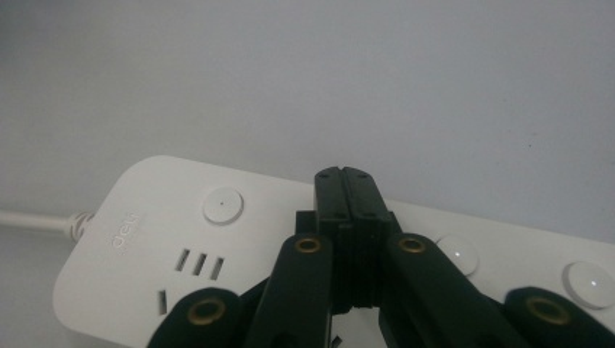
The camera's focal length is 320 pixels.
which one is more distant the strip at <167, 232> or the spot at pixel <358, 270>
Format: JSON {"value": "strip at <167, 232>"}
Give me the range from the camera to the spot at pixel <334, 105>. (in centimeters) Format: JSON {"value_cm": 18}
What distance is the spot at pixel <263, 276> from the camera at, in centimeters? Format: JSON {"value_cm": 10}
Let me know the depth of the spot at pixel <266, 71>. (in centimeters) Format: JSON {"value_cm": 20}
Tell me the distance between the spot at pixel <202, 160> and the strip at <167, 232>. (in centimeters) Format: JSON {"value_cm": 6}
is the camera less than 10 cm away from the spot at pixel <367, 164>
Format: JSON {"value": false}
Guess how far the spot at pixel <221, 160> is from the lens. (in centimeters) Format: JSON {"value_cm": 17}
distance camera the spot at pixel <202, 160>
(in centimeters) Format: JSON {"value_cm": 17}
